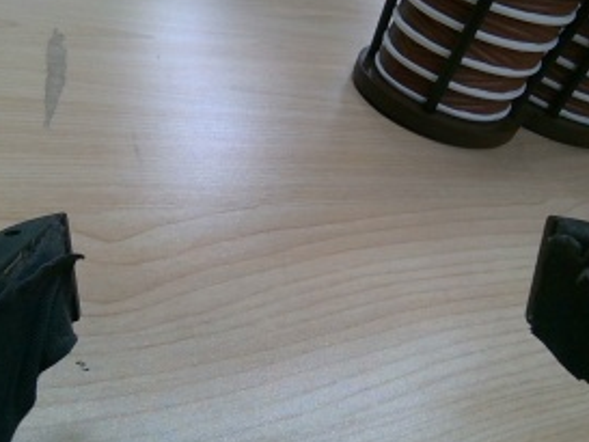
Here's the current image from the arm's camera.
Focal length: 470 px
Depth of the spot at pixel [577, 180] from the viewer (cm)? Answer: approximately 28.4cm
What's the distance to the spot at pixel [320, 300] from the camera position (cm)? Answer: approximately 16.3cm
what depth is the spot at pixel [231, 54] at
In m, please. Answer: approximately 0.281m
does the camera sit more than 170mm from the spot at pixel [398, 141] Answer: yes
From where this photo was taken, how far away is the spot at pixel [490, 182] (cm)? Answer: approximately 25.4cm
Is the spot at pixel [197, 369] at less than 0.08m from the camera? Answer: no
